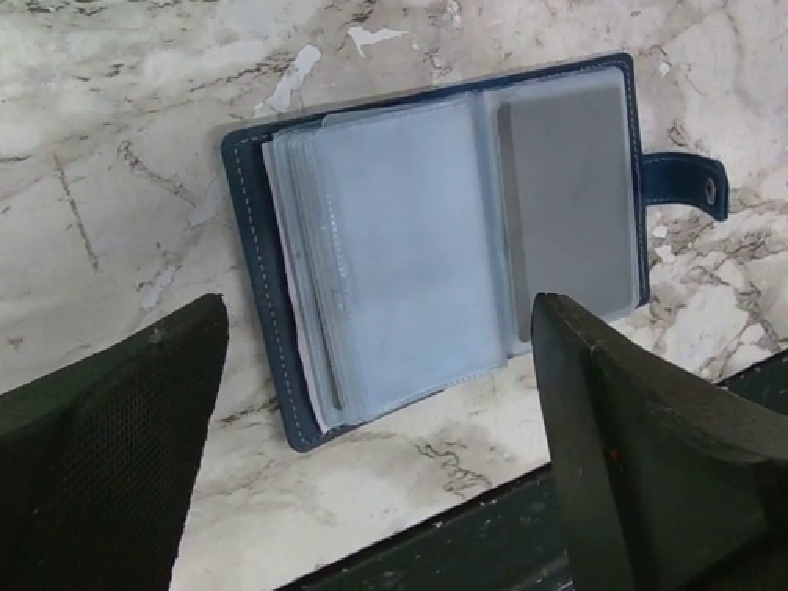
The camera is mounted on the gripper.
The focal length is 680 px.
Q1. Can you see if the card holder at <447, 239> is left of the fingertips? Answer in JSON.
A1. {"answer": false}

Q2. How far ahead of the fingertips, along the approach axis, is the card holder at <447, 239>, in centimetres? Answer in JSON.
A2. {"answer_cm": 5.7}

